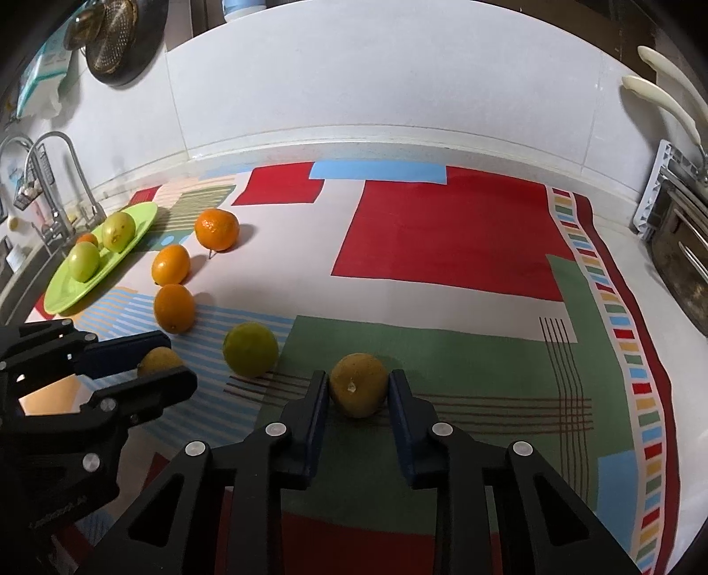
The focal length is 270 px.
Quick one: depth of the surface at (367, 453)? 4.3 inches.
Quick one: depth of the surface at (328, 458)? 4.3 inches.
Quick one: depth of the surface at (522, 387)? 4.8 inches.
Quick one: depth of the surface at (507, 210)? 9.1 inches.
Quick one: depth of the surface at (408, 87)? 9.1 inches.
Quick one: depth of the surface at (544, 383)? 4.8 inches.
